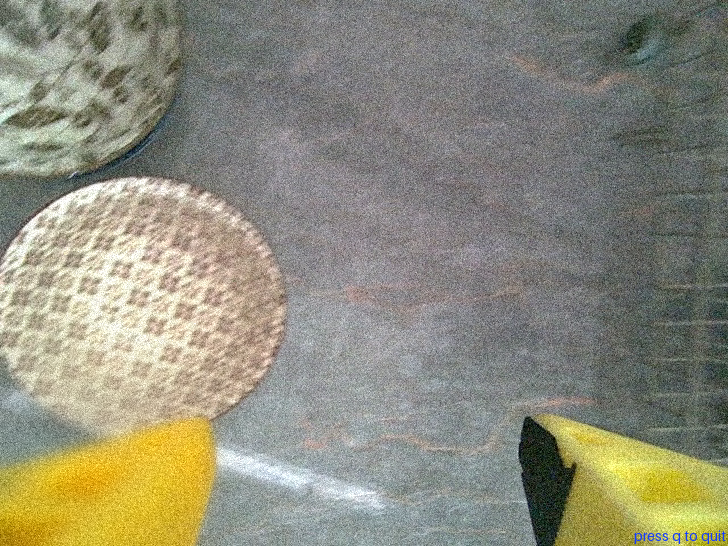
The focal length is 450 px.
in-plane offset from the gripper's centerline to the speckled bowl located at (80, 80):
0.13 m left; 0.06 m up
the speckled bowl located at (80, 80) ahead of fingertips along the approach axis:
0.15 m
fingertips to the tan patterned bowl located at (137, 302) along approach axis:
0.14 m
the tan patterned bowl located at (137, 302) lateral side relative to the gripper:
Left
